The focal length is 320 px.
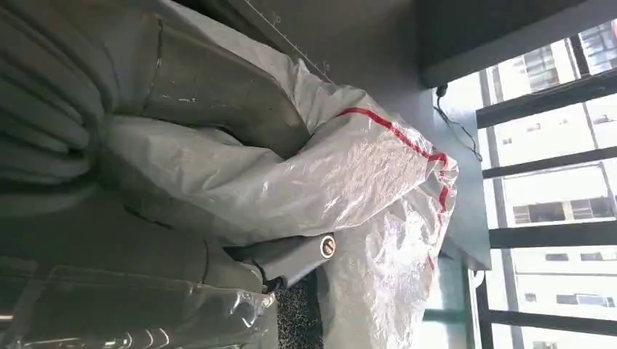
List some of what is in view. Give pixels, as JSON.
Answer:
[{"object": "parcel", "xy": [356, 182]}]

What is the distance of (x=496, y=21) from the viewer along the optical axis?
32.7cm
